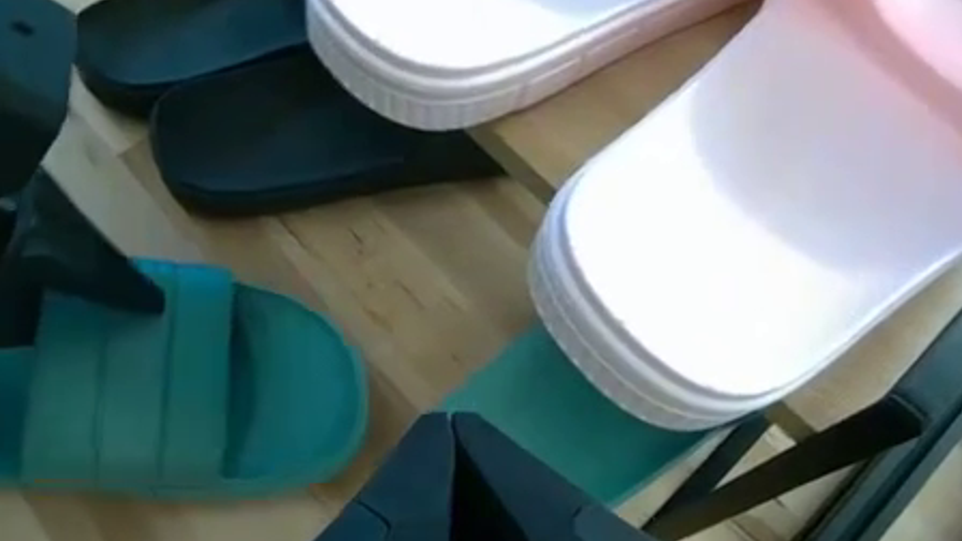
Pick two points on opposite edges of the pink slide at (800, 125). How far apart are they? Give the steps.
Actual size ≈ 8.4 cm
Edge pixels: (735, 38), (920, 285)
Size in pixels = sqrt((920 - 735)^2 + (285 - 38)^2) = 309 px
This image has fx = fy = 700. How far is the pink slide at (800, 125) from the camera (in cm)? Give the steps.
Distance from the camera = focal length * actual size / size in pixels = 700 * 8.4 / 309 = 19.0 cm
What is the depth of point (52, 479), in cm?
27.3
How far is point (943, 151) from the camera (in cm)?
19.3
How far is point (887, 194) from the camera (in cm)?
18.5
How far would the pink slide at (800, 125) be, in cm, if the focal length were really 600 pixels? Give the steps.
Distance from the camera = focal length * actual size / size in pixels = 600 * 8.4 / 309 = 16.3 cm
